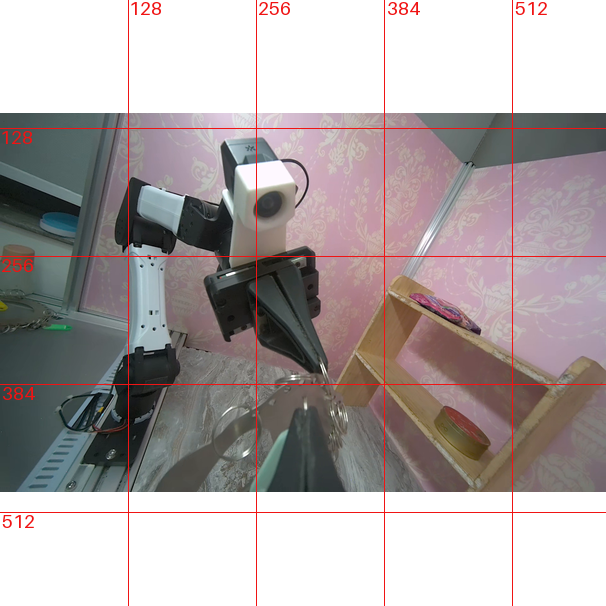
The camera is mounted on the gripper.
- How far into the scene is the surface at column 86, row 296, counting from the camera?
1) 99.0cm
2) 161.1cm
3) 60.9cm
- 3)
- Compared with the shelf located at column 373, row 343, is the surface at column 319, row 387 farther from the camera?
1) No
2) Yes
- 1)
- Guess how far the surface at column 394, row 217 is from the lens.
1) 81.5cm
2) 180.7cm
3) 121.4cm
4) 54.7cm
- 1)
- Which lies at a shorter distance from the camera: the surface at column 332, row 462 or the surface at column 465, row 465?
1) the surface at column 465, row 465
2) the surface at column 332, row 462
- 2)
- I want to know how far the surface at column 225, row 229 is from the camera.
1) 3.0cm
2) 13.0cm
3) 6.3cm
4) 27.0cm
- 4)
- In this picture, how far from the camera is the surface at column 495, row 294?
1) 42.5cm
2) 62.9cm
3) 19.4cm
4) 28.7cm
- 2)
